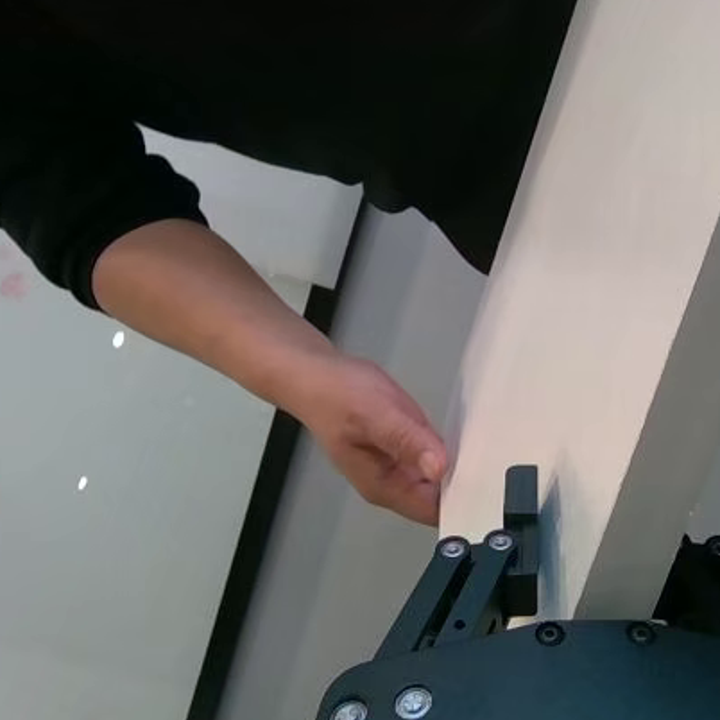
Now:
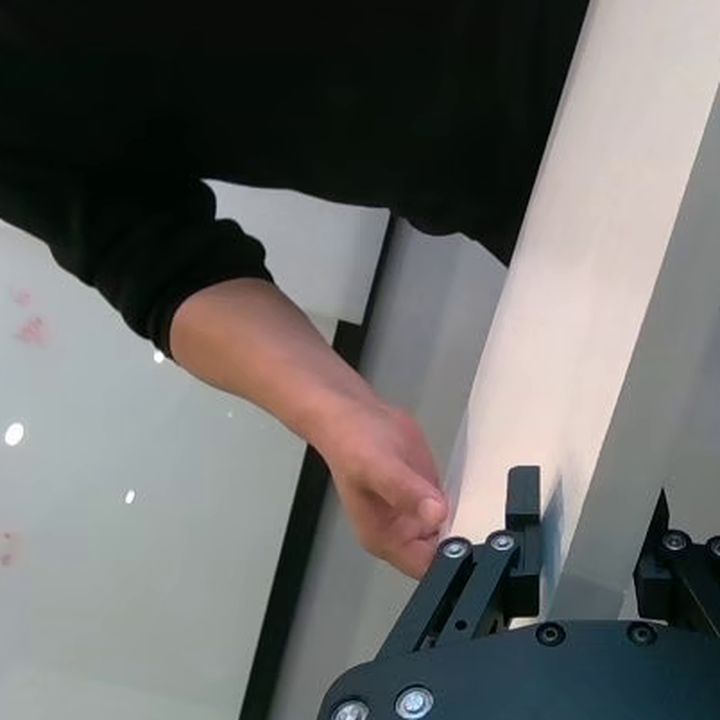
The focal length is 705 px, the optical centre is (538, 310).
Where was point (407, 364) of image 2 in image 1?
[376, 330]
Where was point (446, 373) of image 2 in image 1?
[413, 340]
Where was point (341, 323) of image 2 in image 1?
[315, 287]
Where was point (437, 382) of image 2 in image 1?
[404, 348]
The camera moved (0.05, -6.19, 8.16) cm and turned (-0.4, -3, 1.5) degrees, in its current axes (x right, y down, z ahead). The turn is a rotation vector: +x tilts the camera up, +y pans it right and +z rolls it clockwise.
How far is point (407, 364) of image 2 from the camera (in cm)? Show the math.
Match in image 1: (376, 330)
Lens distortion: small
With the camera's turn undone = (376, 330) rotated by (0.4, 3, -1.5) degrees = (415, 329)
Shift in y = 329 − 364 = -35 px
Pixels from centre = 329 − 310 = 19 px
Depth = (focal length × move down − pixels from centre × move ahead) / shift = (705 × (-6.19) − 19 × 8.16) / (-35) = (-4363.95 − 155.04) / (-35) = -4518.99 / (-35) = 129.1 cm
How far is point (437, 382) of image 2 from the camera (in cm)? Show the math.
Match in image 1: (404, 348)
Lens distortion: small
With the camera's turn undone = (404, 348) rotated by (0.4, 3, -1.5) degrees = (443, 346)
Shift in y = 346 − 382 = -36 px
Pixels from centre = 346 − 310 = 36 px
Depth = (focal length × move down − pixels from centre × move ahead) / shift = (705 × (-6.19) − 36 × 8.16) / (-36) = (-4363.95 − 293.76) / (-36) = -4657.71 / (-36) = 129.4 cm
